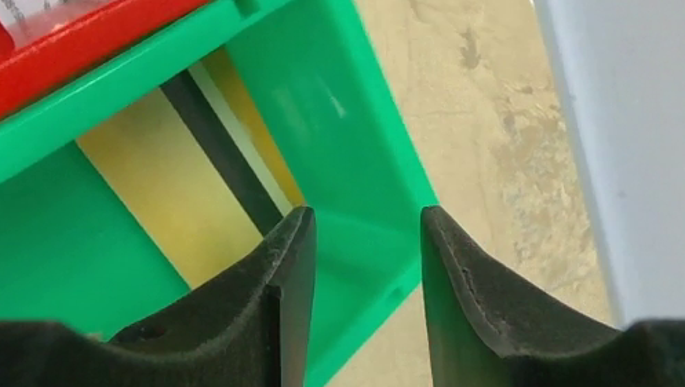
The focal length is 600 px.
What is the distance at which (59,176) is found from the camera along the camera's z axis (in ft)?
0.682

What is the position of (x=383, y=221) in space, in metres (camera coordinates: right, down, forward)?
(0.016, 0.010, 0.231)

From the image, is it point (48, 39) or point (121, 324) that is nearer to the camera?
point (48, 39)

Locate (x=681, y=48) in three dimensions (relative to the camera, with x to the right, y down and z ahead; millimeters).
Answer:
(202, -86, 340)

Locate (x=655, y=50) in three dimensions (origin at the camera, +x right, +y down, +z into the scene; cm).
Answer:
(19.3, -8.8, 35.4)

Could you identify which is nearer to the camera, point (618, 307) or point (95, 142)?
point (95, 142)

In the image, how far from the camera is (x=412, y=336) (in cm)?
33.3

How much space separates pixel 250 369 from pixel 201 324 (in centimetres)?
1.3

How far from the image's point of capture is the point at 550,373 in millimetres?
44

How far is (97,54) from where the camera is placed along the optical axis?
140mm

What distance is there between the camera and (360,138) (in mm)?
205

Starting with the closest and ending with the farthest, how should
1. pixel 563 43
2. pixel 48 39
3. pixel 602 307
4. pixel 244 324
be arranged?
pixel 244 324
pixel 48 39
pixel 563 43
pixel 602 307

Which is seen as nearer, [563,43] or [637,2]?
[637,2]

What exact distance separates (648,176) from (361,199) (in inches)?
10.86

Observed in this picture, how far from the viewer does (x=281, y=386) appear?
88mm

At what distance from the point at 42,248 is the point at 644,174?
0.377 m

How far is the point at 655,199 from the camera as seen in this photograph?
41.8 centimetres

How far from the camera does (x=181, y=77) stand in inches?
8.75

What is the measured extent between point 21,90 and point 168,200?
9.8 cm

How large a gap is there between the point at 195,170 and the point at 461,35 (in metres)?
0.172

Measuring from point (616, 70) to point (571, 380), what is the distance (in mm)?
389

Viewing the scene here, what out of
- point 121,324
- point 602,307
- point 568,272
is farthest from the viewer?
point 602,307

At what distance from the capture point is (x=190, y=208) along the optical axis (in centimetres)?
23.3
